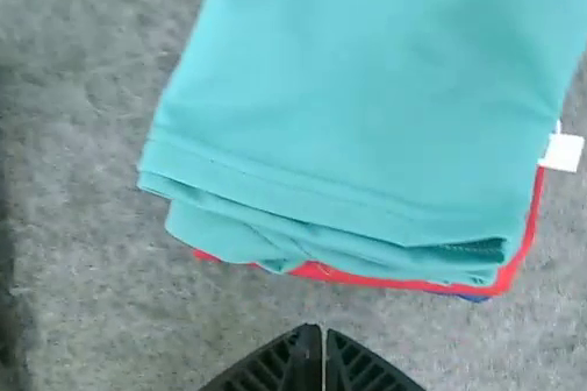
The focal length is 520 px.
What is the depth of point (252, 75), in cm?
19.2
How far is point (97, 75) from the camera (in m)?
0.240
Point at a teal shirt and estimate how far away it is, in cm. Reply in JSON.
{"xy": [372, 116], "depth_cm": 19.4}
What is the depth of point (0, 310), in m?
0.249
